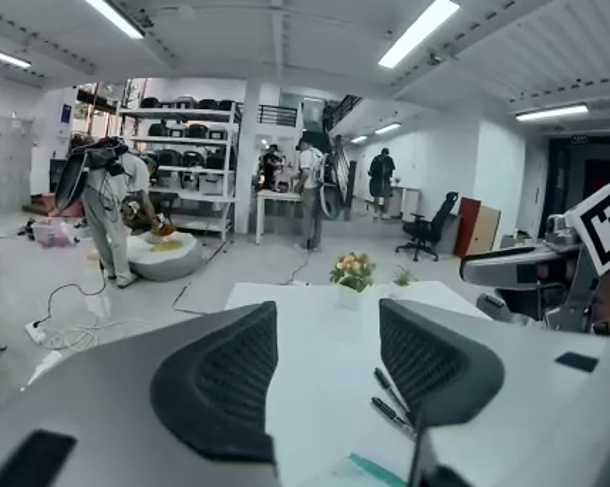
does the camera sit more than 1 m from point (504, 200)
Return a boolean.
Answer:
true
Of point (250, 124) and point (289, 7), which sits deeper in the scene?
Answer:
point (250, 124)
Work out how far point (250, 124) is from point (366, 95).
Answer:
approx. 1.99 m
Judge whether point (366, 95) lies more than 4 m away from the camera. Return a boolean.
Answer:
false
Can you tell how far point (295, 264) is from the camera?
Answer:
approx. 2.57 m
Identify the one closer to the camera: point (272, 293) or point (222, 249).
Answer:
point (272, 293)
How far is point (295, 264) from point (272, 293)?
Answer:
approx. 1.95 m
